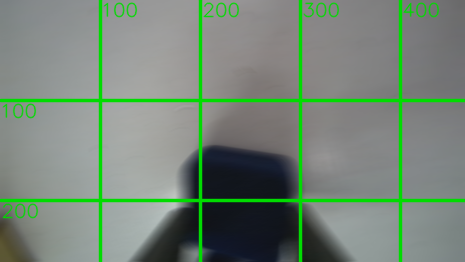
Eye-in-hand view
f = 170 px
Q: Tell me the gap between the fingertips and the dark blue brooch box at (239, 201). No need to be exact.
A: 1 centimeter
